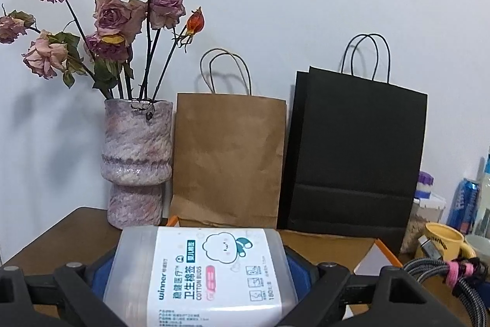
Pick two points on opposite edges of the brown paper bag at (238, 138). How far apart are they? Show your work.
True size ≈ 20.4 cm
Endpoints: (175, 133), (283, 142)
Size in the image = √((283 − 175)² + (142 − 133)²) = 108 px
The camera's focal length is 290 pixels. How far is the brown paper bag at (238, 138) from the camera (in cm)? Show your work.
Distance from the camera = focal length × true size ÷ size in the image = 290 × 20.4 ÷ 108 = 54.8 cm
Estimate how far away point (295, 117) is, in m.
0.512
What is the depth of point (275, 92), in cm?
55.2
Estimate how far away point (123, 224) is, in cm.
52.6
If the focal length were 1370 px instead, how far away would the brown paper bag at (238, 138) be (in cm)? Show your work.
Distance from the camera = focal length × true size ÷ size in the image = 1370 × 20.4 ÷ 108 = 258.8 cm
